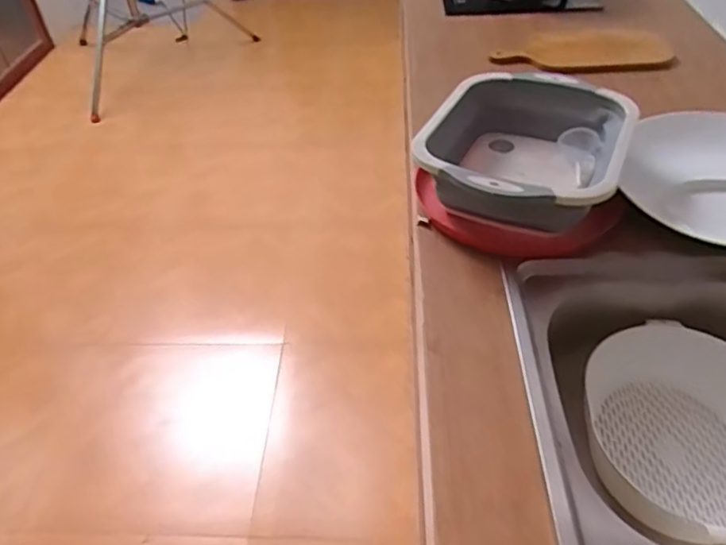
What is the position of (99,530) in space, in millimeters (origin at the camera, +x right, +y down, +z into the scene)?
(-664, 650, 1474)

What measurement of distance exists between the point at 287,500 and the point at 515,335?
987 mm

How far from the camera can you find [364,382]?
1.673m

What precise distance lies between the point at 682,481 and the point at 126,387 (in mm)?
1499

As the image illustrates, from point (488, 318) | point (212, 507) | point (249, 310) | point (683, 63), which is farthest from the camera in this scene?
point (249, 310)

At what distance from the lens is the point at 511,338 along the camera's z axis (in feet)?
2.392

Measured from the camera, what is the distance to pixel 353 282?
1.998 meters

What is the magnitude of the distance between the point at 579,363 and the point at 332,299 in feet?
4.001

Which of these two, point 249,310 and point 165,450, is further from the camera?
point 249,310

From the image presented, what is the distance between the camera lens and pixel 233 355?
182.1 cm

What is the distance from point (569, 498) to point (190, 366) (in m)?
1.418

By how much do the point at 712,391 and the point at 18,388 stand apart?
1797mm

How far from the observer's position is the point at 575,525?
22.16 inches

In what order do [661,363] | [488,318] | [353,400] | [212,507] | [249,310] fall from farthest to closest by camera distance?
[249,310] → [353,400] → [212,507] → [661,363] → [488,318]

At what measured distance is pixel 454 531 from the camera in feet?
1.849

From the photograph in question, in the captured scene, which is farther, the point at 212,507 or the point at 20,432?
the point at 20,432

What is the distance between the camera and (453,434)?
64.1 cm

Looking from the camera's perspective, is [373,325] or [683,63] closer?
[683,63]

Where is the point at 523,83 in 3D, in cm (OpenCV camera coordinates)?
(26.2, -30.9, 95.9)

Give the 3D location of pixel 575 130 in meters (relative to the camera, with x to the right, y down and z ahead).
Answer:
(0.342, -0.228, 0.941)

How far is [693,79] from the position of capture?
120.2cm

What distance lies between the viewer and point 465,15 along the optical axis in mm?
1504

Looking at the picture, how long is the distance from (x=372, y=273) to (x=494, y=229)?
1.142m
